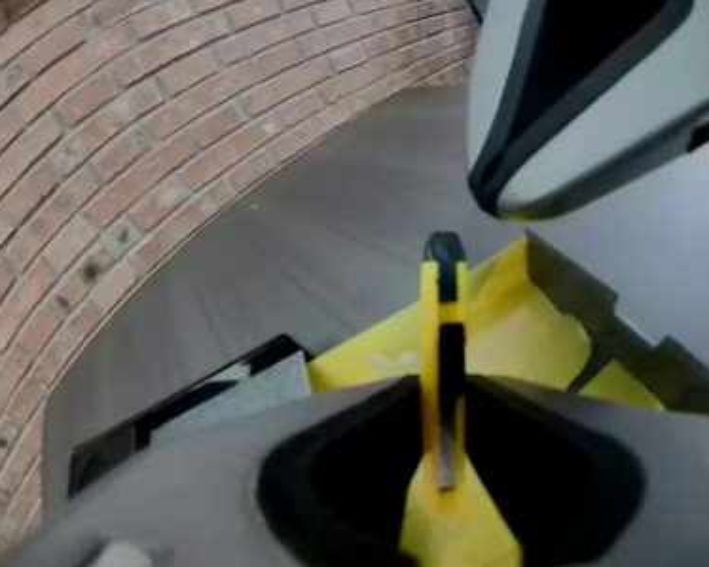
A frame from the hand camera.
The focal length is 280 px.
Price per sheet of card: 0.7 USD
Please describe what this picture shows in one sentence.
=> A gripper holds a slim yellow and black object above an open box with a yellow interior on a grey surface, with a brick wall in the background.
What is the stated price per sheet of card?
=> The stated price is 0.7 USD per sheet of card.
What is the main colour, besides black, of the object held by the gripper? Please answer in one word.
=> Yellow
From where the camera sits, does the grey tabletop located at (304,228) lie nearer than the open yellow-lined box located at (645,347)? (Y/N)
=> N
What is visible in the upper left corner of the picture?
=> A brick wall
